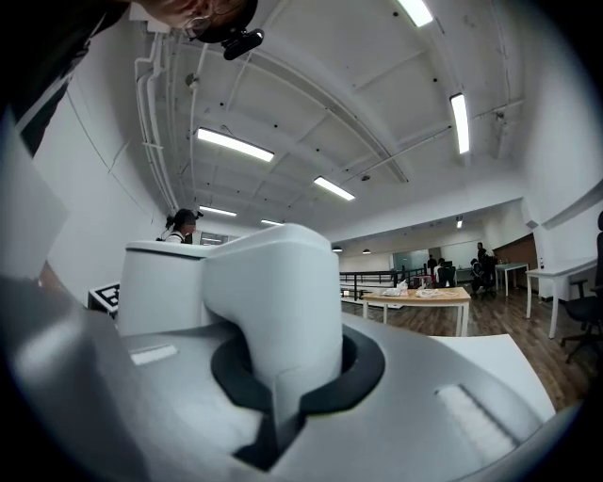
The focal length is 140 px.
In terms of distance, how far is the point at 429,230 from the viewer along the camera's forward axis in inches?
178.67

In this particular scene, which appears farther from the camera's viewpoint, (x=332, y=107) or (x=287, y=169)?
(x=287, y=169)

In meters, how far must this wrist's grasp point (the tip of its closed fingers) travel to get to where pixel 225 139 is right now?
2.28

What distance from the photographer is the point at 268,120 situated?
2032mm

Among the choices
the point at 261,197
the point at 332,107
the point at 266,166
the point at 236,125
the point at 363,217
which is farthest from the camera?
the point at 261,197

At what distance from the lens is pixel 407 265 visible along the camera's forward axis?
5.29 m

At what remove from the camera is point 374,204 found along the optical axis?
3.91m

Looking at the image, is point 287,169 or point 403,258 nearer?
point 287,169

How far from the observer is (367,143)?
7.301 ft

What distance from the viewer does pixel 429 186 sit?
270.3 cm

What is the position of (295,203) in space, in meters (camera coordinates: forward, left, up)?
(5.373, 0.363, 1.302)

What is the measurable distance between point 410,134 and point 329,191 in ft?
9.09

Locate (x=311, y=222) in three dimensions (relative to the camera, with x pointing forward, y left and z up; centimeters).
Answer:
(607.7, -28.5, 64.3)

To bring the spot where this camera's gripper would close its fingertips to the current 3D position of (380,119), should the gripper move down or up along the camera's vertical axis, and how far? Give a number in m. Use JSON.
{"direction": "up", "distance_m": 1.972}

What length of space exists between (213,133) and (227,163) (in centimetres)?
187.3

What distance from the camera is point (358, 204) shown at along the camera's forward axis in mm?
4348

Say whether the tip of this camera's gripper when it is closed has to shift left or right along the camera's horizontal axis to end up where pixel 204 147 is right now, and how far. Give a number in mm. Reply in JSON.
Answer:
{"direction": "left", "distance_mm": 2217}

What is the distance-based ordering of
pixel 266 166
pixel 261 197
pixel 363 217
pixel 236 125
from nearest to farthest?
pixel 236 125, pixel 266 166, pixel 363 217, pixel 261 197

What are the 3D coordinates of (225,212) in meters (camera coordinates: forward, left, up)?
(4.090, 2.485, 0.794)

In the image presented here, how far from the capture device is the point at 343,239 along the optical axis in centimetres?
468.7

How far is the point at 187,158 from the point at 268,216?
3818 millimetres

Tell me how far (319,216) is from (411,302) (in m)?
4.84

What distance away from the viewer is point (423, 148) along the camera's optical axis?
207.2 cm

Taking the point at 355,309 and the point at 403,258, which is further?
the point at 403,258

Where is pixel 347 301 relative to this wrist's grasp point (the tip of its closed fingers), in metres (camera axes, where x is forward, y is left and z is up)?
(3.985, -1.322, -1.944)

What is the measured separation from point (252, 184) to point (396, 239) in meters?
5.80

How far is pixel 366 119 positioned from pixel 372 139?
45.2 centimetres
